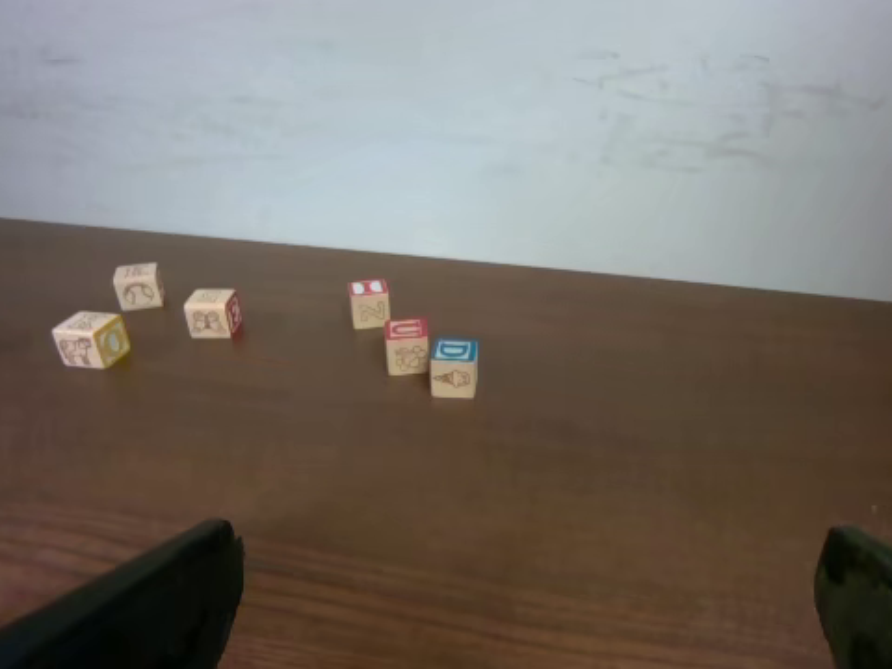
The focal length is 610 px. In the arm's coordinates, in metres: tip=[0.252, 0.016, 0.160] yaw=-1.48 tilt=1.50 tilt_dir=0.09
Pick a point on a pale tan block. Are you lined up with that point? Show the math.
Pale tan block: at (91, 341)
Where the gripper would land if lowered straight down: below the picture
Offset right in the picture ≈ -0.300 m
Offset up in the picture ≈ 0.296 m
Picture right, in the arm's axes = (cos(yaw), sin(yaw)) = (cos(-1.48), sin(-1.48)) = (0.091, -0.996)
Picture up, in the arm's axes = (-sin(yaw), cos(yaw)) = (0.996, 0.091)
Move = offset right · picture right + offset up · picture up = -0.300 · (0.091, -0.996) + 0.296 · (0.996, 0.091) = (0.268, 0.326) m
Goal = tip + move = (0.252, 0.016) + (0.268, 0.326) = (0.520, 0.342) m
Distance to move = √(0.268² + 0.326²) = 0.422 m
Lined up (within 0.02 m)? 0.422 ≥ 0.02, so no
